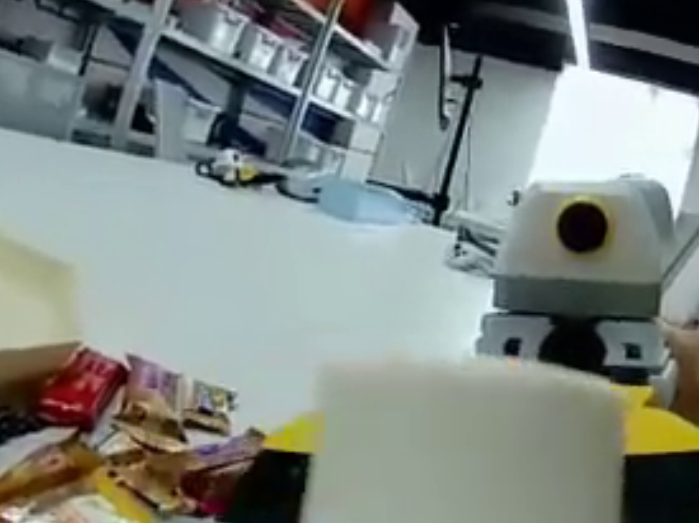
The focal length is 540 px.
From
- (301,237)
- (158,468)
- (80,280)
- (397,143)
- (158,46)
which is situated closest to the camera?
(158,468)

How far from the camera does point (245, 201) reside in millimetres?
1156

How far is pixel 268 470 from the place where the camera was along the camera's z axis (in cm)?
8.8

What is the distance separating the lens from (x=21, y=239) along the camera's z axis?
1.412ft

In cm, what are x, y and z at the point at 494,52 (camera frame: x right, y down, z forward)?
(152.4, -226.0, 532.1)

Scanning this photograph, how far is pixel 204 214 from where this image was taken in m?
0.858

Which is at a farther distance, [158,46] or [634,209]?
[158,46]

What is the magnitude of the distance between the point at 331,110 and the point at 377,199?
273.2 centimetres

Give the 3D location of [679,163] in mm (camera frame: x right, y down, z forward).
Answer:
(3266, -904, 4546)

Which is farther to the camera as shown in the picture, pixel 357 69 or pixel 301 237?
pixel 357 69

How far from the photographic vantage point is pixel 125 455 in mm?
212

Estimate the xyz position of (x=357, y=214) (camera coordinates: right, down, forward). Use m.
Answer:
(0.019, -0.120, 1.374)

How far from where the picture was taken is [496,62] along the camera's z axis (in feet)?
17.596

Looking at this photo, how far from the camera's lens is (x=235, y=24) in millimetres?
2859

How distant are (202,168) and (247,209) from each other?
43.3 cm

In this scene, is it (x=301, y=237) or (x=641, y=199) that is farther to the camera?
(x=301, y=237)

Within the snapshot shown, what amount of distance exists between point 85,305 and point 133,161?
0.932m

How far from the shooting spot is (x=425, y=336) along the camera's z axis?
1.810 ft

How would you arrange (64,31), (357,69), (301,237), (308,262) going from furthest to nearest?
1. (357,69)
2. (64,31)
3. (301,237)
4. (308,262)

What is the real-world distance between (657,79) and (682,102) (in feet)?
1.238

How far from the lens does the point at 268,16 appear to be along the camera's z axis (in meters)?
3.534

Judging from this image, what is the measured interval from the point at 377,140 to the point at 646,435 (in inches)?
192.59

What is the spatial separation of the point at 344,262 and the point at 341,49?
3671 millimetres
